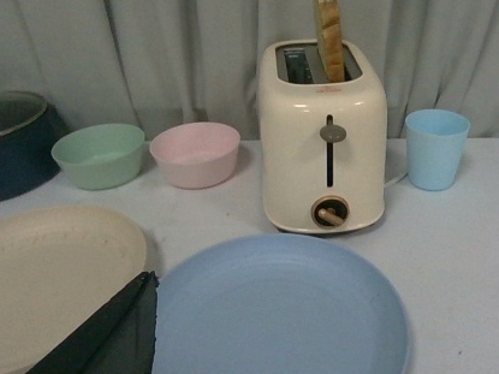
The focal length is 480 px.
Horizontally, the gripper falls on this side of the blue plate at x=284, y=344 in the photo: right
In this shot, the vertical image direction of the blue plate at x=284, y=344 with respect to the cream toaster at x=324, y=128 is down.
